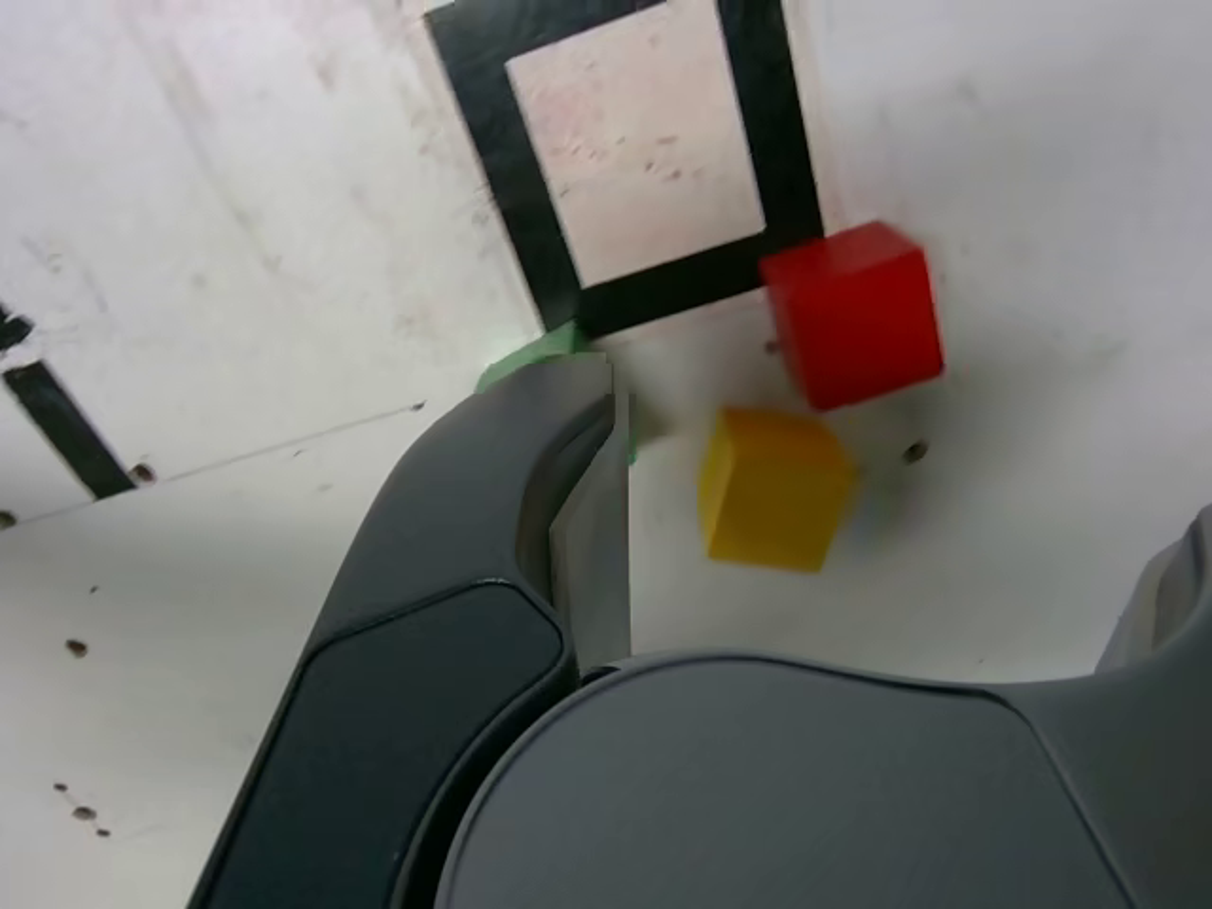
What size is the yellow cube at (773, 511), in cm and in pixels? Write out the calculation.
Physical size: about 5.5 cm
Edge pixels: (766, 566), (786, 412)
Size in pixels = sqrt((786 - 766)^2 + (566 - 412)^2) = 155 px
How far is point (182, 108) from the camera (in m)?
0.223
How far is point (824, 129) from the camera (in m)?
0.219
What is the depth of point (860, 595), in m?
0.302
